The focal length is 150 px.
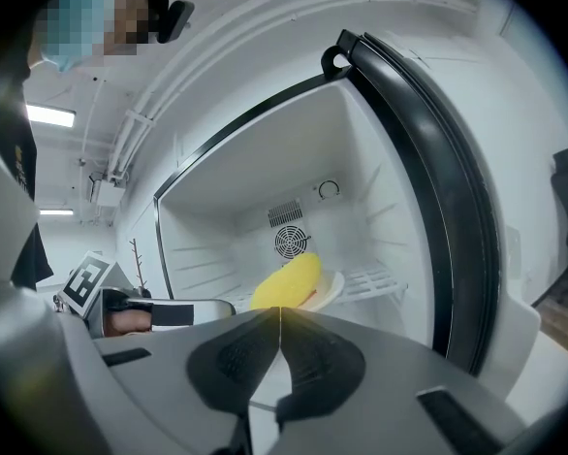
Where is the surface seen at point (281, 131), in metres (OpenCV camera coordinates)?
(-0.003, -0.131, 0.181)

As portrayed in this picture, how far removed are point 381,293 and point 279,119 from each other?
0.24 meters

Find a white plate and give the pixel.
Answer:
(331, 289)

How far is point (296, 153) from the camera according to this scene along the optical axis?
23.7 cm

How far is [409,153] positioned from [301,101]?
12.8 centimetres

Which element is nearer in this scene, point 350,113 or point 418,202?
point 418,202

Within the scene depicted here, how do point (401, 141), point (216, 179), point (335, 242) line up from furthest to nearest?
point (335, 242), point (216, 179), point (401, 141)

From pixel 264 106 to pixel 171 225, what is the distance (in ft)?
0.91

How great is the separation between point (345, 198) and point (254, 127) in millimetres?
235

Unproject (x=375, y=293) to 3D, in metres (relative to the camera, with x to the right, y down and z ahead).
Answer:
(0.102, 0.072, 0.138)

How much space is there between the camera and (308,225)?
341 mm

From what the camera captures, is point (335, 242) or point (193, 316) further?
point (335, 242)

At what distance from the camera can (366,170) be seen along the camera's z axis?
0.555 feet

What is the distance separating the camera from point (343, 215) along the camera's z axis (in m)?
0.31

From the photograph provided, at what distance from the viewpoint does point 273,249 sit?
0.37 meters

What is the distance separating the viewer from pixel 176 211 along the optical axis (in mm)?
278

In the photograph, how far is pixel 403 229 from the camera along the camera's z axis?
0.12 metres

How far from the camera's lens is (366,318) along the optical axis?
0.916ft
